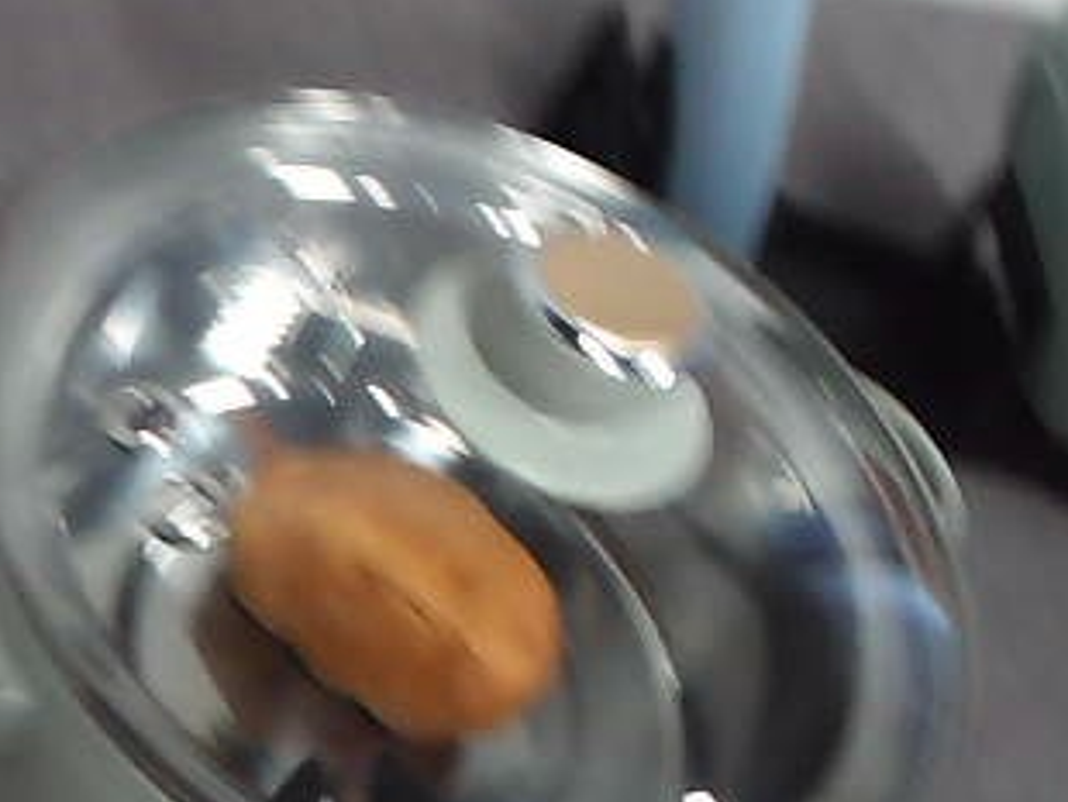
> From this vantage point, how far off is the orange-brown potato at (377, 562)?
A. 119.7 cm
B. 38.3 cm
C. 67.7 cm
B
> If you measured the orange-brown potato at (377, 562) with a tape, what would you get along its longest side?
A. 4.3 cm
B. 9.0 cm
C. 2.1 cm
B
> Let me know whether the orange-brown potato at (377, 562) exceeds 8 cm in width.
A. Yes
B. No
B
